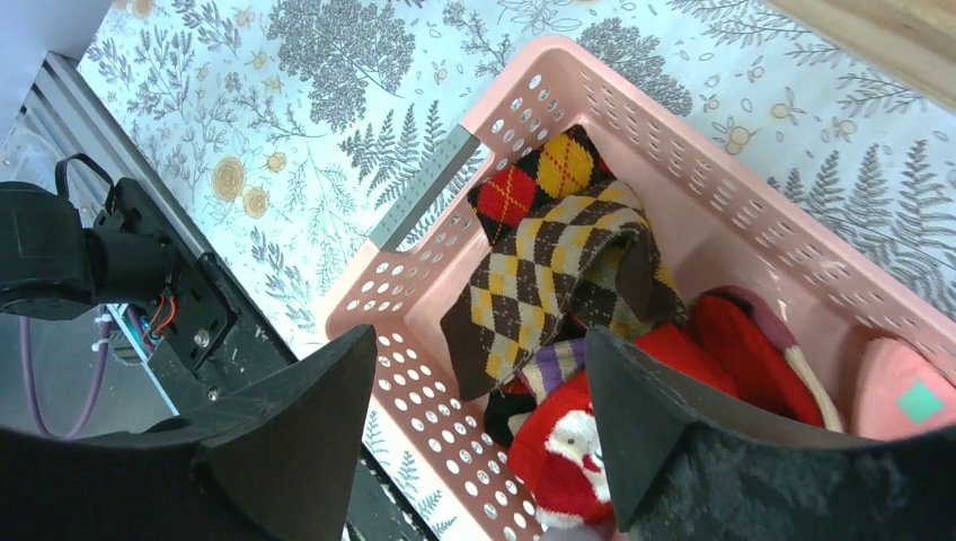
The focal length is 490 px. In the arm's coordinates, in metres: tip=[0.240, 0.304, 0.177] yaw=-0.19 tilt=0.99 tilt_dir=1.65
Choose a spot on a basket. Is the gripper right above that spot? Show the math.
Basket: at (738, 237)
Spot straight below the gripper: (559, 323)
Error right in the image ~ 0.089 m
Error up in the image ~ 0.047 m
Image right, in the arm's axes = (cos(yaw), sin(yaw)) = (cos(-0.19), sin(-0.19)) = (0.982, -0.189)
Image up, in the arm's axes = (-sin(yaw), cos(yaw)) = (0.189, 0.982)
Move = error right * image right + error up * image up = 0.089 * (0.982, -0.189) + 0.047 * (0.189, 0.982) = (0.096, 0.029) m
Target = tip + move = (0.240, 0.304) + (0.096, 0.029) = (0.336, 0.333) m
Distance to move = sqrt(0.096**2 + 0.029**2) = 0.100 m
Lined up (within 0.02 m)? 0.100 >= 0.02, so no
